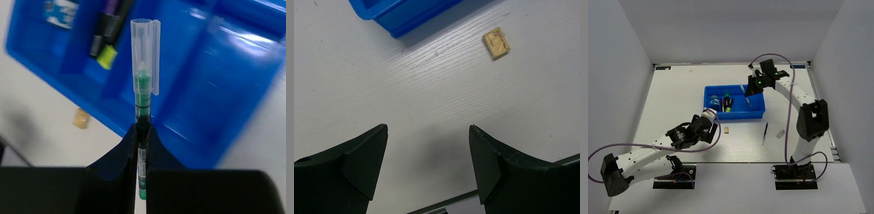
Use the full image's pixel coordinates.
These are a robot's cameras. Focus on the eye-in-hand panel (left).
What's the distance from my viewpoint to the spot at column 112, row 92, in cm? Roughly 32.2 centimetres.
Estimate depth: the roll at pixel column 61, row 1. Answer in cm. About 29.7 centimetres from the camera.
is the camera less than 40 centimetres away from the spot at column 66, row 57 yep
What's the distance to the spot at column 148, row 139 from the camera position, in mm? The spot at column 148, row 139 sits about 114 millimetres away.
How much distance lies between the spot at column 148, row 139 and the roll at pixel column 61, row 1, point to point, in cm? That's roughly 26.9 centimetres.
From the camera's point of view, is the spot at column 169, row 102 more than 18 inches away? nope
